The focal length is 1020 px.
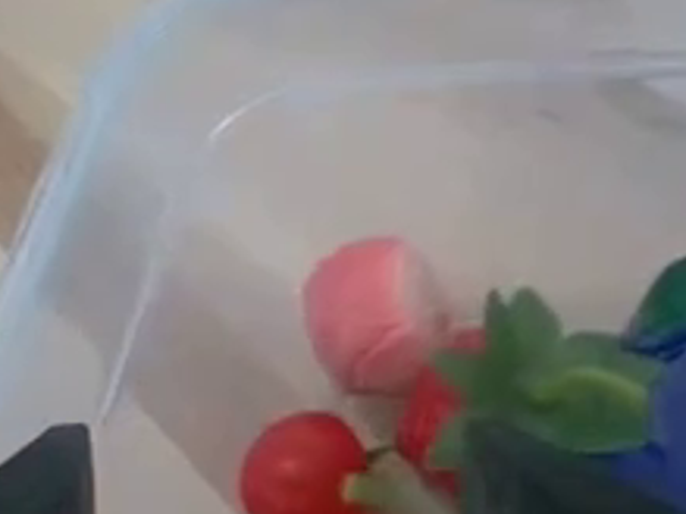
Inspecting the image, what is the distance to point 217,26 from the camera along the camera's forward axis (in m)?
0.177

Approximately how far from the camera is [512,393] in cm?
17.7

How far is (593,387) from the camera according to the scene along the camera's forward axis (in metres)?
0.175

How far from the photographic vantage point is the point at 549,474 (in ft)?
0.303

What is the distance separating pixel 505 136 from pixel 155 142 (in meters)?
0.102

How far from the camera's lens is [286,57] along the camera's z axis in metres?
0.185

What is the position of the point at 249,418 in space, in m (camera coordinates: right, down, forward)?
(-0.022, 0.036, 0.226)

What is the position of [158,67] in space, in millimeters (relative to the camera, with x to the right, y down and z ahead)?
(-32, -32, 171)

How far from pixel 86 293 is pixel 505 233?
106 mm

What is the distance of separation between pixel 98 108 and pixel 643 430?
10.1 centimetres

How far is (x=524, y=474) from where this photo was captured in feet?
0.302

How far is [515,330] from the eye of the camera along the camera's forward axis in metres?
0.182

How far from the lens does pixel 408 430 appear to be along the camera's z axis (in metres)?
0.181

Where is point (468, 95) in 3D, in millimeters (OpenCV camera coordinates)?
(29, -39, 257)

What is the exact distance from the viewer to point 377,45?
0.596 feet

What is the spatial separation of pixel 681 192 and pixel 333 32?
0.289 feet

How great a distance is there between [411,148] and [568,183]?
0.039 metres

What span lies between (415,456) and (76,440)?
0.303ft
